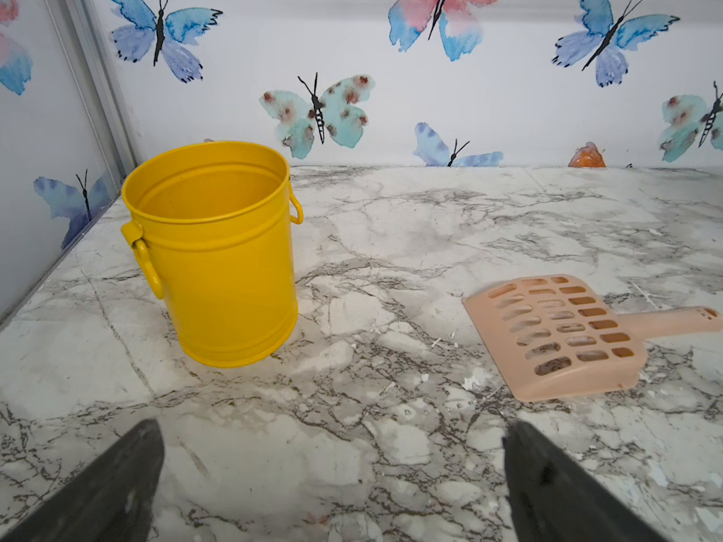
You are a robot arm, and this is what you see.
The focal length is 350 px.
Input: Please work out how wide the yellow bucket at (206, 233) is. (in centimeters)
Output: Approx. 8.6 centimeters
Input: Roughly how long would you say the yellow bucket at (206, 233) is? (in centimeters)
Output: Approx. 14.4 centimeters
Input: From the camera, how far is the yellow bucket at (206, 233)? (in centimeters)
Output: Approx. 17.8 centimeters
